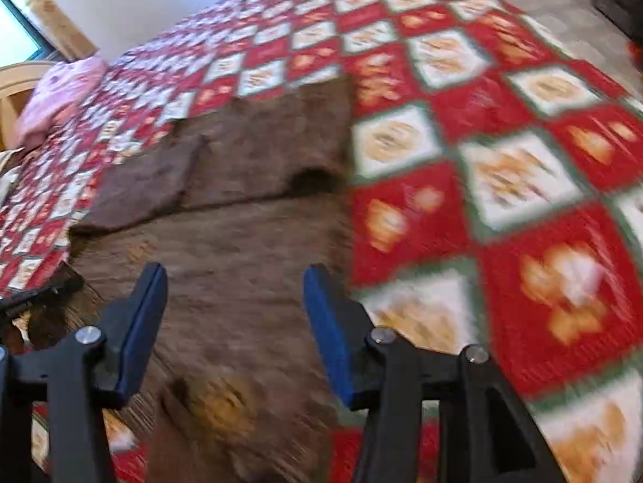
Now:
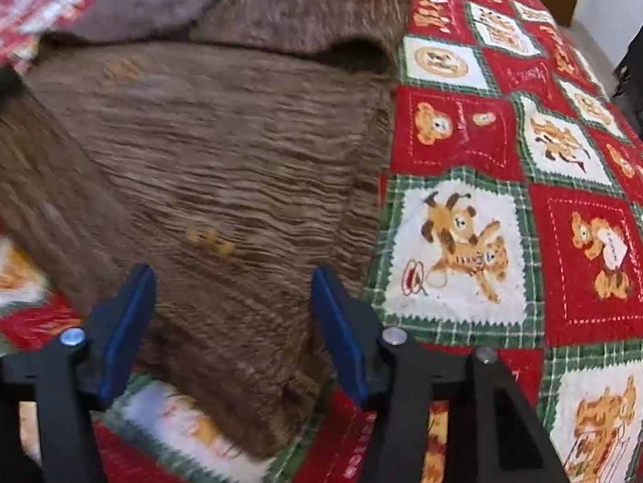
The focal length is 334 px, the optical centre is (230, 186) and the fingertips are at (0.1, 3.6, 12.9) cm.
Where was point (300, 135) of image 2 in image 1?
[280, 283]
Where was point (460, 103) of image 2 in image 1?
[409, 185]
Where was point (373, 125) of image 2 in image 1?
[333, 252]
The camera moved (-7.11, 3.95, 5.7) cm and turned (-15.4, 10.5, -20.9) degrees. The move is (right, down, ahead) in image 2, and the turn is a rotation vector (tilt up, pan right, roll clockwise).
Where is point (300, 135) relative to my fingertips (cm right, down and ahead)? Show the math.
In image 1: (280, 283)
Lens distortion: small
Without the rotation = (280, 283) rotated by (15.4, -10.5, 20.9) degrees = (198, 192)
Disparity in x = 198 - 300 = -102 px
Pixels from centre = 198 - 230 = -32 px
Depth = (focal length * move right - pixels from centre * move ahead) / disparity = (334 * (-7.11) - (-32) * 5.7) / (-102) = (-2374.74 - (-182.4)) / (-102) = -2192.34 / (-102) = 21.5 cm
Right of the camera: about 4.6 cm
Down from the camera: about -3.4 cm
Offset = (right, down, depth) - fingertips = (4.6, -3.4, 21.5) - (0.1, 3.6, 12.9) = (4.5, -7.0, 8.6) cm
Would closing now pinch that exact spot? no
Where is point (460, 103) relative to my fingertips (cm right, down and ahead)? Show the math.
In image 1: (409, 185)
Lens distortion: too large to triangulate
Depth: about 20.1 cm
Right of the camera: about 17.3 cm
Down from the camera: about -6.2 cm
Offset = (right, down, depth) - fingertips = (17.3, -6.2, 20.1) - (0.1, 3.6, 12.9) = (17.2, -9.8, 7.2) cm
Would closing now pinch that exact spot? no
